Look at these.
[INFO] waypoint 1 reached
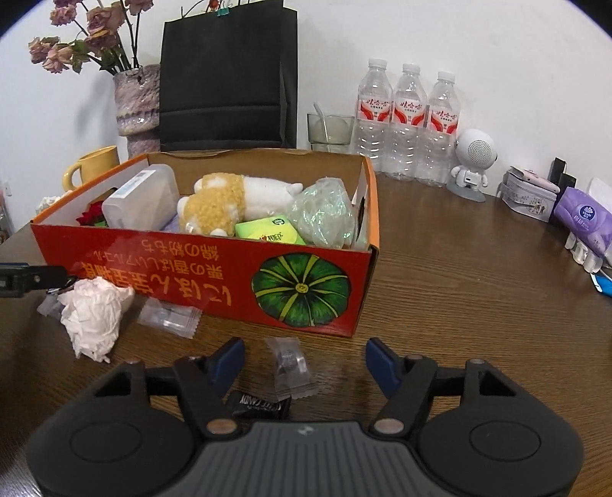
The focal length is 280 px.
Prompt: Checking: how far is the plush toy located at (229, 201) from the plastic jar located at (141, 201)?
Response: 9.5 cm

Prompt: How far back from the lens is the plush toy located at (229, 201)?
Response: 26.1 cm

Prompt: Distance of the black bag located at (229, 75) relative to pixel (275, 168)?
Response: 21.9 cm

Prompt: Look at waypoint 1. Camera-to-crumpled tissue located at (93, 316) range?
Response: 15.6 cm

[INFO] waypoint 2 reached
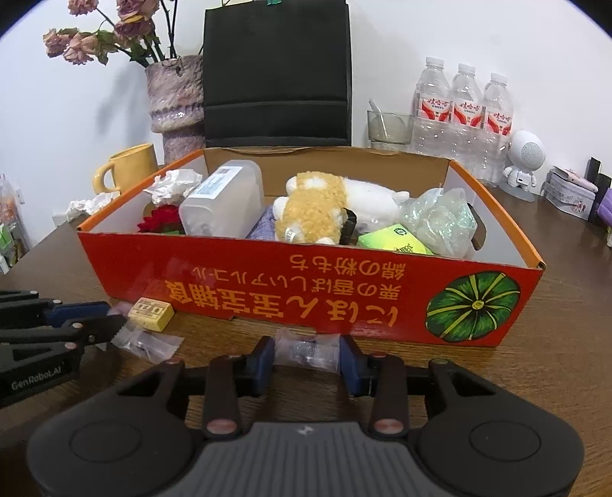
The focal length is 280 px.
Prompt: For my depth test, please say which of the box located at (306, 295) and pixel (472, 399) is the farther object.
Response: The box located at (306, 295)

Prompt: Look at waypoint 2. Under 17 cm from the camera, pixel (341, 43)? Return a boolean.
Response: False

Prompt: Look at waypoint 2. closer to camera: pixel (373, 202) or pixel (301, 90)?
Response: Pixel (373, 202)

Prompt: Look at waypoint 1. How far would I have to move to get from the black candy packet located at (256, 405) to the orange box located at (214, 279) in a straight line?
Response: 8.2 cm

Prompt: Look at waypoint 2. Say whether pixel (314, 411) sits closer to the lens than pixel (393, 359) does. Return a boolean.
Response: False

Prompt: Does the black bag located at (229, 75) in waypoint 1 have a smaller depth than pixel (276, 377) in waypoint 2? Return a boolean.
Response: False

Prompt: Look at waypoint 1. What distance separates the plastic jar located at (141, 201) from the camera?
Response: 24.6 cm

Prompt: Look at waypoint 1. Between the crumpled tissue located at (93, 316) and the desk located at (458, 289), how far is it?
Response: 30.4 cm

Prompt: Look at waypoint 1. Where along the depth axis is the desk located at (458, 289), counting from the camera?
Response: 23.9 cm

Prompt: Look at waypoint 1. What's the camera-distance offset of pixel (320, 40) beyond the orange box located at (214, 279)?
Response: 22.8 cm

